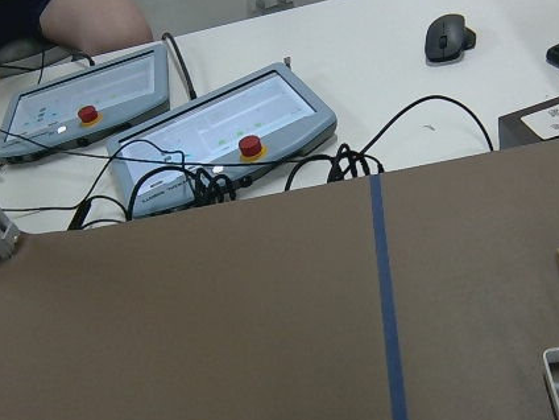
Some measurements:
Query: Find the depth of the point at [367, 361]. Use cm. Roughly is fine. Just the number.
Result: 43
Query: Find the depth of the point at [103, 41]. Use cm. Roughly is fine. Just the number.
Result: 132
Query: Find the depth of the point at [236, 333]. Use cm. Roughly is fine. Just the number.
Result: 48
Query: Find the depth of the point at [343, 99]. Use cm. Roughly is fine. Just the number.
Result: 89
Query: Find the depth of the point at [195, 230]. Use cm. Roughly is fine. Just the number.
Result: 59
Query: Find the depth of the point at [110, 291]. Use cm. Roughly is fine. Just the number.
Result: 56
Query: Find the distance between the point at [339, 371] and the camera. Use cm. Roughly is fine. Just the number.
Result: 43
